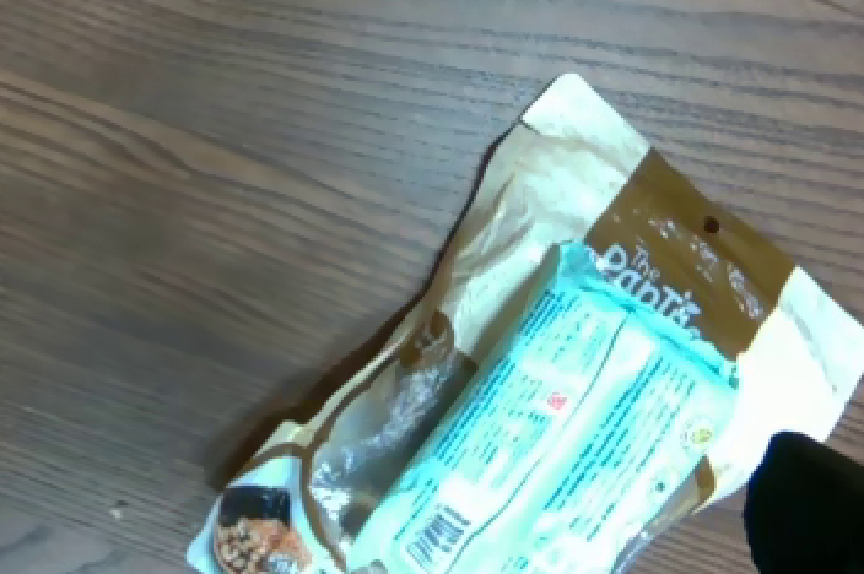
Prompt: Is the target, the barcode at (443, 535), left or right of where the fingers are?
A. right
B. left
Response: A

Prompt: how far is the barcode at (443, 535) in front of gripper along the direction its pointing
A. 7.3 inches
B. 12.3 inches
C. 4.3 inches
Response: C

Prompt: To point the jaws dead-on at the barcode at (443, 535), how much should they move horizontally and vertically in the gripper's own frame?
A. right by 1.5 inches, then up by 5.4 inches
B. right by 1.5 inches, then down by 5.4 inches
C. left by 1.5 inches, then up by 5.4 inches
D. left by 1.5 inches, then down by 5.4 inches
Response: B

